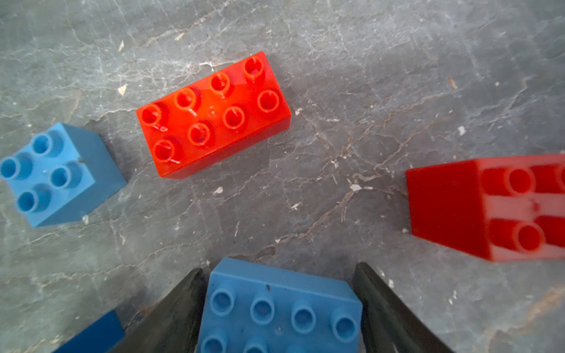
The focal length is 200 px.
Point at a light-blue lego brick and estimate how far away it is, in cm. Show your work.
Pixel: (273, 310)
Edges: (204, 304), (360, 319)
Apparent size = sqrt((360 - 204)^2 + (319 - 304)^2) = 157 px
Actual size ≈ 6.2 cm
Distance = focal length * actual size / apparent size = 200 * 6.2 / 157 = 7.9 cm
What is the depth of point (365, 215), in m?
0.102
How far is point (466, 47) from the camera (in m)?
0.110
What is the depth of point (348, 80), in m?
0.109
